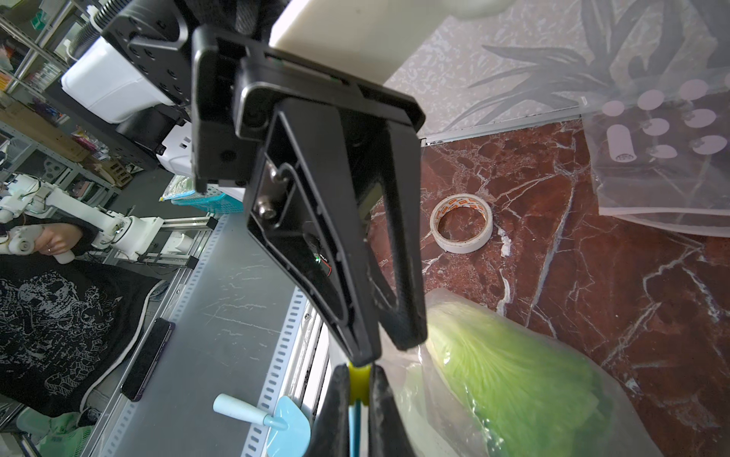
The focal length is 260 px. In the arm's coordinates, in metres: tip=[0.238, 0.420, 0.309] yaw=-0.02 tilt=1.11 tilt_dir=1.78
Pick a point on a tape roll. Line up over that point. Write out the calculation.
Tape roll: pixel (460, 200)
Where the gripper would land: (456, 407)
Gap right in the image: about 0.063 m
Gap up in the image: about 0.273 m
Image right, in the arm's axes = (cos(yaw), sin(yaw)) = (cos(-0.02), sin(-0.02)) = (1.000, -0.020)
Image up, in the arm's axes = (-sin(yaw), cos(yaw)) = (0.020, 1.000)
Move = gap right * image right + gap up * image up = 0.063 * (1.000, -0.020) + 0.273 * (0.020, 1.000) = (0.068, 0.272) m
Goal = tip + move = (0.238, 0.420) + (0.068, 0.272) = (0.306, 0.692) m
Distance to move = sqrt(0.068^2 + 0.272^2) = 0.280 m
Lined up to begin with (within 0.02 m)? 0.280 >= 0.02, so no
